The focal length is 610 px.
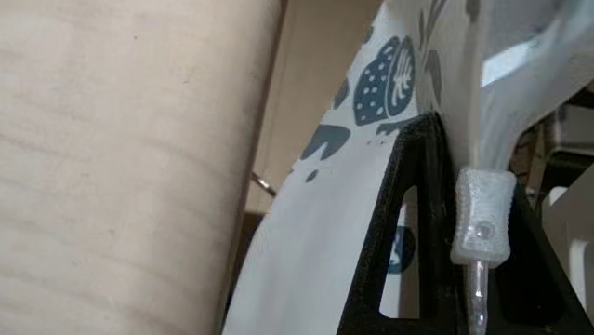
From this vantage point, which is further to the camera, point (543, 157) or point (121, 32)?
point (543, 157)

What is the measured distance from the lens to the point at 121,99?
283 millimetres

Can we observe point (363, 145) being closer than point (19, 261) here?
Yes

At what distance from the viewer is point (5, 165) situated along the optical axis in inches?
10.39

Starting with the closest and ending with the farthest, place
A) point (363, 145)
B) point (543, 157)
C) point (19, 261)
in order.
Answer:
point (363, 145) < point (19, 261) < point (543, 157)

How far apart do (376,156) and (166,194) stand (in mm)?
134

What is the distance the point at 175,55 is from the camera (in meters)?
0.30

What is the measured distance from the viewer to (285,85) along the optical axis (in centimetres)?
122.0

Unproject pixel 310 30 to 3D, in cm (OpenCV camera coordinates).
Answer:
(3.4, -28.9, 128.6)

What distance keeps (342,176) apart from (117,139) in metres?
0.14

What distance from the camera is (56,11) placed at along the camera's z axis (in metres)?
0.30

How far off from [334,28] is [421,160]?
122.3 cm

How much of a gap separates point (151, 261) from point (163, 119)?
6.5cm

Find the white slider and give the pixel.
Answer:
(482, 219)

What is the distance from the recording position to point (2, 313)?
237mm

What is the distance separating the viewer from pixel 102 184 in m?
0.26

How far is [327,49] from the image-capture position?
1268 mm

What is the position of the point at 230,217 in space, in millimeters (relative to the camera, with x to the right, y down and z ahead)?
(-28, 23, 283)
